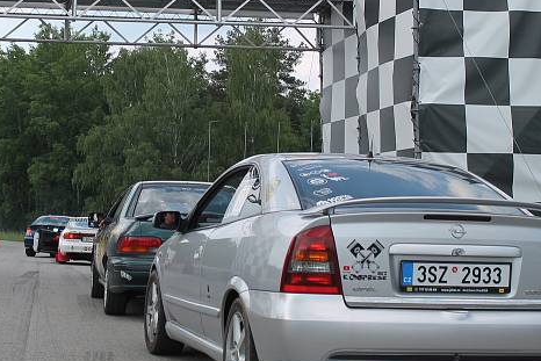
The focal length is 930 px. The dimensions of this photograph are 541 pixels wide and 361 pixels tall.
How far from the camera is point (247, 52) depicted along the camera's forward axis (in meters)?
61.4

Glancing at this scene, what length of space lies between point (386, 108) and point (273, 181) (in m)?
10.6

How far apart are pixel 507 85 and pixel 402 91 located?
5.36 ft

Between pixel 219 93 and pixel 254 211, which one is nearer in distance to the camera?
pixel 254 211

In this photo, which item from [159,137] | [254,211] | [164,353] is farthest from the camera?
[159,137]

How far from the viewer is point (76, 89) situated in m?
75.4

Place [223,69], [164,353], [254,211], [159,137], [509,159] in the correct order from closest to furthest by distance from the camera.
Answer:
[254,211]
[164,353]
[509,159]
[159,137]
[223,69]

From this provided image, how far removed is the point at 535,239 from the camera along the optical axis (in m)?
4.96

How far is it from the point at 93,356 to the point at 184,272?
1261mm

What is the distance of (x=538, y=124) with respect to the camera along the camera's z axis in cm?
1486

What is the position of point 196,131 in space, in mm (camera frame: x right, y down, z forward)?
(-4775, -3156, 60292)

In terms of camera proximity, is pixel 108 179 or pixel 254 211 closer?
pixel 254 211

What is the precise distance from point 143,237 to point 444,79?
21.5ft

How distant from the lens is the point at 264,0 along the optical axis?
18706mm

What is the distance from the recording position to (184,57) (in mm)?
60989

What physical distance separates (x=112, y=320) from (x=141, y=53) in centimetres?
5534

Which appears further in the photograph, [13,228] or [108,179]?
[13,228]

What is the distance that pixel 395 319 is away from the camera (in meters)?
4.64

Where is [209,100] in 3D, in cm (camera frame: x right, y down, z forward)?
(-415, -545, 6332)

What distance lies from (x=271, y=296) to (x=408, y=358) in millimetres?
740

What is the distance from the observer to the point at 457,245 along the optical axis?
4.80 metres

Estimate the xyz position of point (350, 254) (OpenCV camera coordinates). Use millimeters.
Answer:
(392, 367, 4704)

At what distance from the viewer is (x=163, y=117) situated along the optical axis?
5973 centimetres
